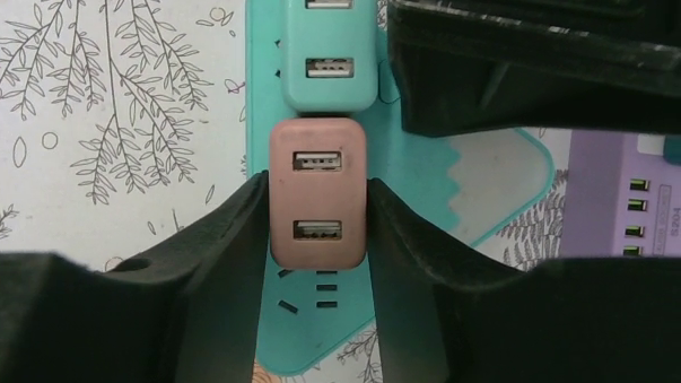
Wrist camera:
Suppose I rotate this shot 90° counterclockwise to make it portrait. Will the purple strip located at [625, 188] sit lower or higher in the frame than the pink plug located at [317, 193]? higher
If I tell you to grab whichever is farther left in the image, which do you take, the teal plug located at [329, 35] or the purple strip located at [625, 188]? the teal plug
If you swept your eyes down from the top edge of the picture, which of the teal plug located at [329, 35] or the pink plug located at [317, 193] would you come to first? the teal plug
